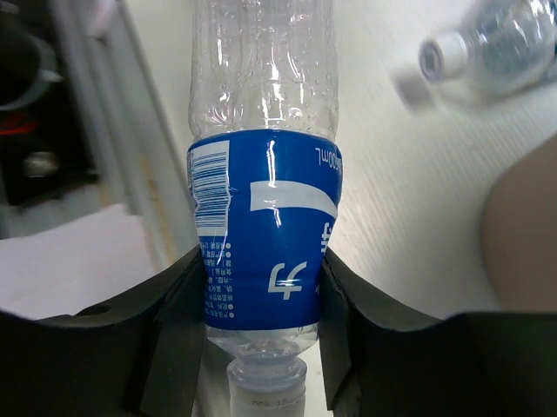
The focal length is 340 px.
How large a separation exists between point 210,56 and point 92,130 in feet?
0.55

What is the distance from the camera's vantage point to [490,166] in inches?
9.51

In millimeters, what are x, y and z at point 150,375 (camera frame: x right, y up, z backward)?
(-27, -35, -72)

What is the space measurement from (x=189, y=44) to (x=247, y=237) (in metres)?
0.23

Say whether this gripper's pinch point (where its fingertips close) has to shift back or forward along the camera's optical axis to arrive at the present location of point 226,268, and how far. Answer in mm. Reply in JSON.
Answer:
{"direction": "back", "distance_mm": 39}

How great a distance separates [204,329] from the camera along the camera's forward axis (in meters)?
0.12

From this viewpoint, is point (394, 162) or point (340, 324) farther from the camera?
point (394, 162)

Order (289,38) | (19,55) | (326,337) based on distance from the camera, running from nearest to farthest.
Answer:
(326,337) < (289,38) < (19,55)

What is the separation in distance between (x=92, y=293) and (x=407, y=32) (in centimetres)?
30.8

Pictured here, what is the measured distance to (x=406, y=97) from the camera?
10.15 inches

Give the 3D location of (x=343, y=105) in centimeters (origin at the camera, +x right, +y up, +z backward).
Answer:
(4.9, 8.2, -25.8)

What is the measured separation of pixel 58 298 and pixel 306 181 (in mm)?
208

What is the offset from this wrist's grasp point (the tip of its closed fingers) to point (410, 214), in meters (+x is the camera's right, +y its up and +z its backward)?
(0.097, 0.016, -0.086)

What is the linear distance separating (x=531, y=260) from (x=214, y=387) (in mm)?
197

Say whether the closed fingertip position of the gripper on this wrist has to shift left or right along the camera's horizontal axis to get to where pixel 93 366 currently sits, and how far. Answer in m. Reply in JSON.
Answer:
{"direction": "left", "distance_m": 0.023}

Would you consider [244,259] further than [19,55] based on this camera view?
No

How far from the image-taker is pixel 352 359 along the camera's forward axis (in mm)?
71

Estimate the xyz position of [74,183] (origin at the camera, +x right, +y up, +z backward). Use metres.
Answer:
(-0.149, 0.022, -0.246)

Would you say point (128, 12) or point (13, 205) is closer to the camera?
point (13, 205)

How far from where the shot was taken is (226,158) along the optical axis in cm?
11.2

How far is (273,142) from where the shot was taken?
111 mm

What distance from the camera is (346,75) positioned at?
0.869 feet

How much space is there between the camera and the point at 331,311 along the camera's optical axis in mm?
98

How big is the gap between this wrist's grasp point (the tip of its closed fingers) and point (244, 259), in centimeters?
4.1

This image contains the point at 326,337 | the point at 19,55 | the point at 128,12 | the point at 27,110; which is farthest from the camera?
the point at 128,12

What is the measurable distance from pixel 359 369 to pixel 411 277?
176mm

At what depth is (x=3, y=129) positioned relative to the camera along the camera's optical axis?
255mm
